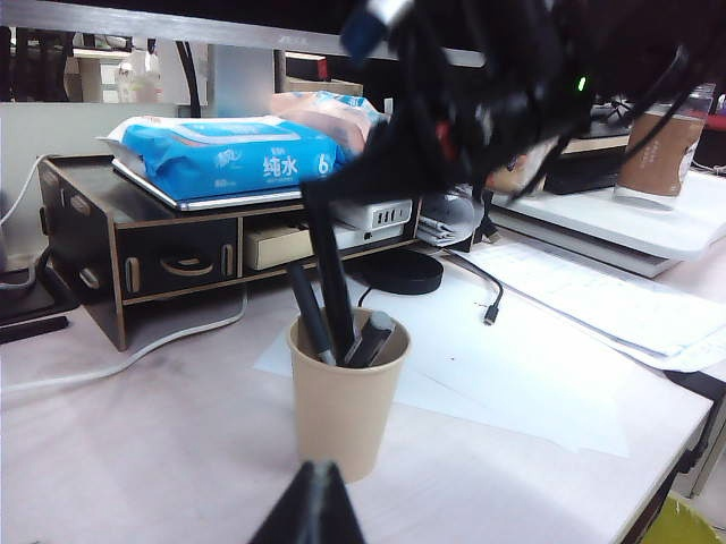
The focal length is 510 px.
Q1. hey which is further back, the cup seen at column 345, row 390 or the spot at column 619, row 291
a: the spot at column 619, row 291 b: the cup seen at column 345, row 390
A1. a

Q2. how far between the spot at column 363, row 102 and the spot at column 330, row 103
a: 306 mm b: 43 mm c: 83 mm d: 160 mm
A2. b

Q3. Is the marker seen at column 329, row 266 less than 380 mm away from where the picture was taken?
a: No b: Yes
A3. b

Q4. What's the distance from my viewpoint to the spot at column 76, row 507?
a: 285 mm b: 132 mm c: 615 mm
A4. a

